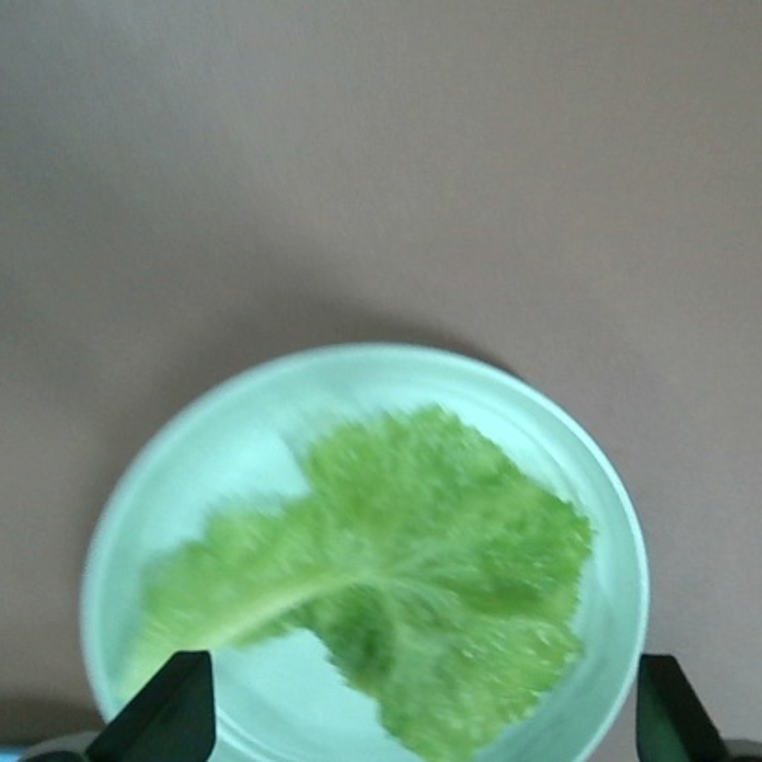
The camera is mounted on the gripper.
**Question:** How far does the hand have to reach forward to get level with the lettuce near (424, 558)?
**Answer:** Approx. 9.8 centimetres.

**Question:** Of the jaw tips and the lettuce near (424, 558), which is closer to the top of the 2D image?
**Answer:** The lettuce near (424, 558).

